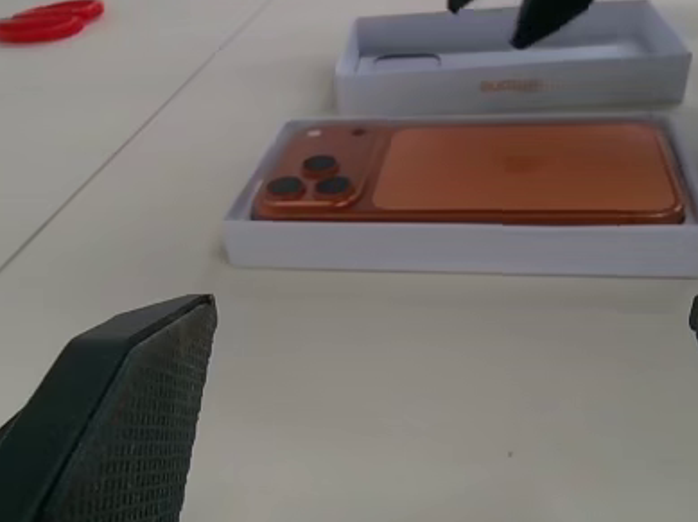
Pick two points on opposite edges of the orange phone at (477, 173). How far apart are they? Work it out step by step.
Real span ≈ 15.6 cm
Edges: (268, 173), (677, 173)
Span in pixels = 677 - 268 = 409 px
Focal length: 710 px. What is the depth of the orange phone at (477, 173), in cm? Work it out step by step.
Distance from the camera = focal length · real span / span in pixels = 710 · 15.6 / 409 = 27.1 cm
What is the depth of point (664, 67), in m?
0.352
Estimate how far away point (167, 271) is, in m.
0.273
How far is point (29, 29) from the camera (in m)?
0.542
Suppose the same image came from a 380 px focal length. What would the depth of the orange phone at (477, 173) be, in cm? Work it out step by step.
Distance from the camera = focal length · real span / span in pixels = 380 · 15.6 / 409 = 14.5 cm
